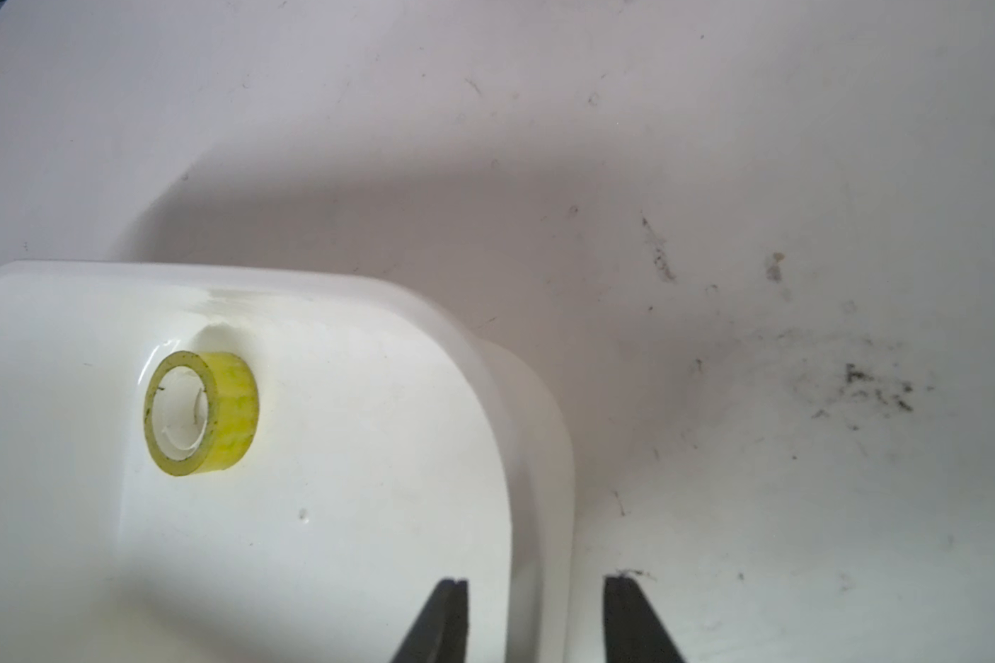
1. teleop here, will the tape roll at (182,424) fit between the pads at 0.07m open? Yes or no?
Yes.
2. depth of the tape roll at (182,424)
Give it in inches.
8.2in.
